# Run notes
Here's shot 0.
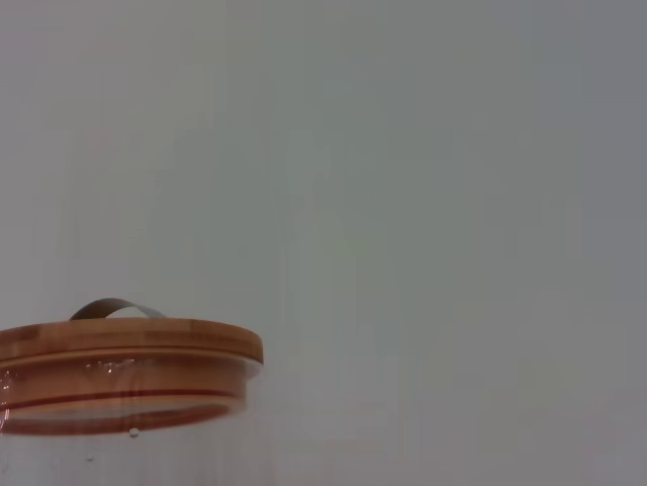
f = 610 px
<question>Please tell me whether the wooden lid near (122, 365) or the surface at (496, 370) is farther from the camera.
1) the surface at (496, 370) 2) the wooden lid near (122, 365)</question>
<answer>1</answer>
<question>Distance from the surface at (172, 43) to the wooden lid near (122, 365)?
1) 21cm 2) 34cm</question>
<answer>2</answer>
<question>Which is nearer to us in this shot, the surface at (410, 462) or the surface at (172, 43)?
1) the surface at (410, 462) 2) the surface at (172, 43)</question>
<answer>1</answer>
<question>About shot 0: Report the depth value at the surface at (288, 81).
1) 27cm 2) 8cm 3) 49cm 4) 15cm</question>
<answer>3</answer>
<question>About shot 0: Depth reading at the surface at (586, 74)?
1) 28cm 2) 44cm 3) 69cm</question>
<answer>2</answer>
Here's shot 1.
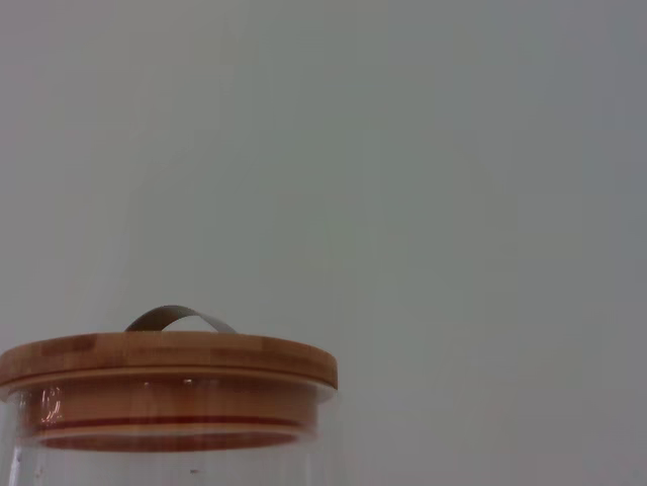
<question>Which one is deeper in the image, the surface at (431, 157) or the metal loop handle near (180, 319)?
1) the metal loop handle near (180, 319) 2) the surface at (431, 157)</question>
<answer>2</answer>
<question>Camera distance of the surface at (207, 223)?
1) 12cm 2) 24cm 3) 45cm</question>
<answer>3</answer>
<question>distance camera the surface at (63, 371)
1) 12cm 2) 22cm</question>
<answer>2</answer>
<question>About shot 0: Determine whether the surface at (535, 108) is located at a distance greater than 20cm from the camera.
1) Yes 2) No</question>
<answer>1</answer>
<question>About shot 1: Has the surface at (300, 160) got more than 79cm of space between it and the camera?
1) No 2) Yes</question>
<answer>1</answer>
